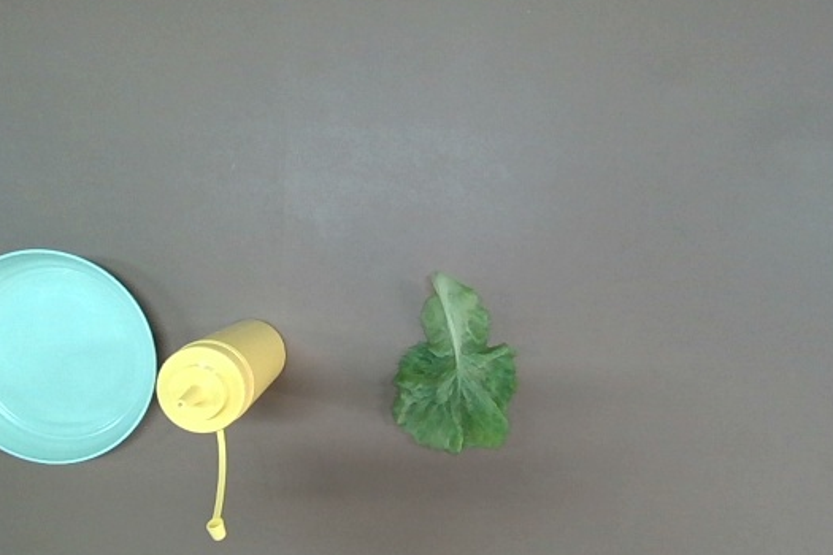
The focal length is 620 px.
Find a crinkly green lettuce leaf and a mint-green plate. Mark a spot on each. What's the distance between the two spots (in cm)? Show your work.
Crinkly green lettuce leaf: pixel (456, 371), depth ~ 56.6 cm
Mint-green plate: pixel (46, 355), depth ~ 57.2 cm
Difference across the image ~ 38.3 cm
Depth difference = 57.2 - 56.6 = 0.6 cm
Distance = sqrt(difference across the image**2 + depth difference**2) = sqrt(38.3**2 + 0.6**2) = 38.3 cm
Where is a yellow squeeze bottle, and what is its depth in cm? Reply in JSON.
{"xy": [221, 375], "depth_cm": 41.6}
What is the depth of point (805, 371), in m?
0.591
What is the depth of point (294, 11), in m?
0.533
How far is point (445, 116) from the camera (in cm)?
54.9
